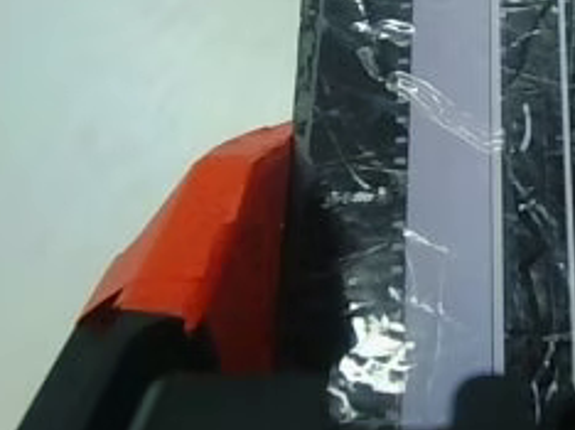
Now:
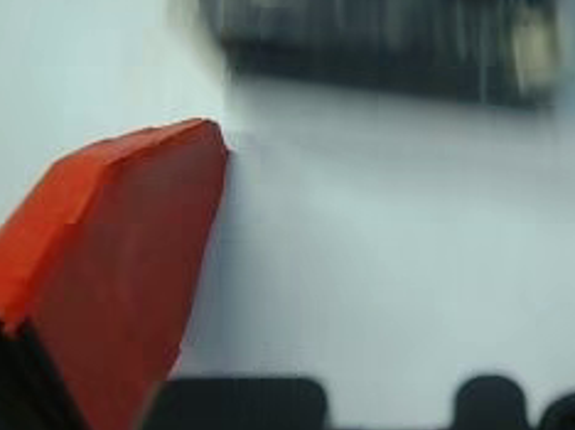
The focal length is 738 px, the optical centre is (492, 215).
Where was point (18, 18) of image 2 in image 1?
[244, 12]
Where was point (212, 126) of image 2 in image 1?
moved
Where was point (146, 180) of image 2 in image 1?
moved
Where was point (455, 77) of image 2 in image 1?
moved
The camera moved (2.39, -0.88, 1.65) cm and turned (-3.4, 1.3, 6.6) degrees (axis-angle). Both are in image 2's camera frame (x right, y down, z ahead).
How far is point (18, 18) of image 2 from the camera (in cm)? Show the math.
Match in image 1: (244, 12)
Lens distortion: small
Corrected for the turn = (244, 12) rotated by (3.4, -1.3, -6.6) degrees = (196, -6)
Shift in x = 196 − 18 = 178 px
Pixels from centre = 196 − 492 = -296 px
Depth = (focal length × move right − pixels from centre × move ahead) / shift = (738 × 2.39 − (-296) × 1.65) / 178 = (1763.82 − (-488.4)) / 178 = 2252.22 / 178 = 12.7 cm
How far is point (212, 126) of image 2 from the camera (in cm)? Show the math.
Match in image 1: it moved, so can't triangulate
Depth ≈ 11.5 cm
